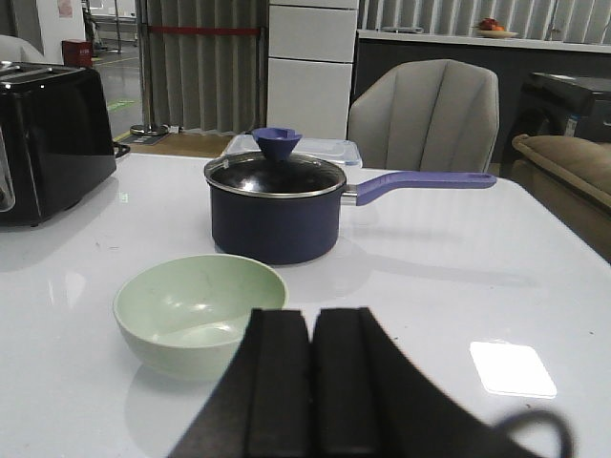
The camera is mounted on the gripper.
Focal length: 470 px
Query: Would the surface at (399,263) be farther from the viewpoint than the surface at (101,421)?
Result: Yes.
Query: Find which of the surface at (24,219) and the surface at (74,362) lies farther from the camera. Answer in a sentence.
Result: Of the surface at (24,219) and the surface at (74,362), the camera is farther from the surface at (24,219).
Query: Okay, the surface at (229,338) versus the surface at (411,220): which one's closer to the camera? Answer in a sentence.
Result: Comparing the surface at (229,338) and the surface at (411,220), the smaller distance from the camera belongs to the surface at (229,338).
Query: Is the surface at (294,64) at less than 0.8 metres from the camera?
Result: No.
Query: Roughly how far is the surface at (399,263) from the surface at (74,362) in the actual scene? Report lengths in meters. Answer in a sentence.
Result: As the crow flies, the surface at (399,263) to the surface at (74,362) is 0.350 metres.
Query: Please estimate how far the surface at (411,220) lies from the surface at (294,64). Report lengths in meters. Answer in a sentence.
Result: A string stretched from the surface at (411,220) to the surface at (294,64) would measure 1.307 metres.
